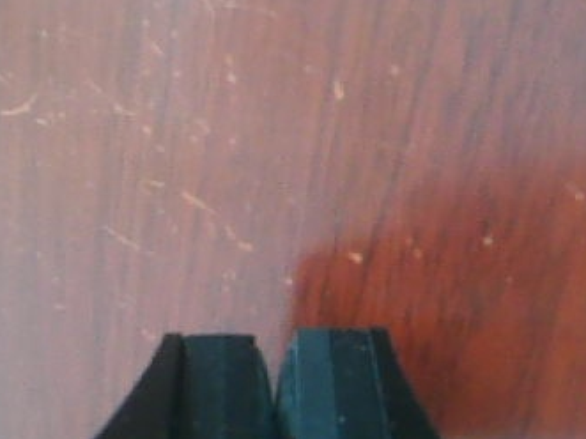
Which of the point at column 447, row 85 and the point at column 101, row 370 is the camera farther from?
point at column 101, row 370
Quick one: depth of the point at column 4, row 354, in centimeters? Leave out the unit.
16
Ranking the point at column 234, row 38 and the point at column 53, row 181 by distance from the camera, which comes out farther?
point at column 53, row 181
